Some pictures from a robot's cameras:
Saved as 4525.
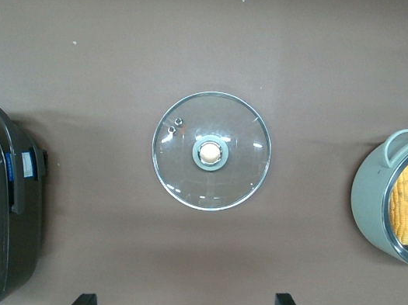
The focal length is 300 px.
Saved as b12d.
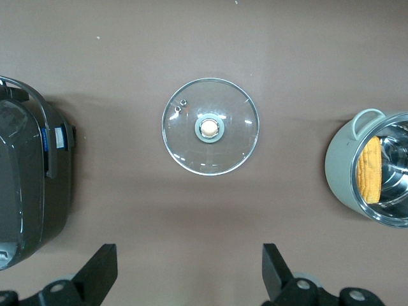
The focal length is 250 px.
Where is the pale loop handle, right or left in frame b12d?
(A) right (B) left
A
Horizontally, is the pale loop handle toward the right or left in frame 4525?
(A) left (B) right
B
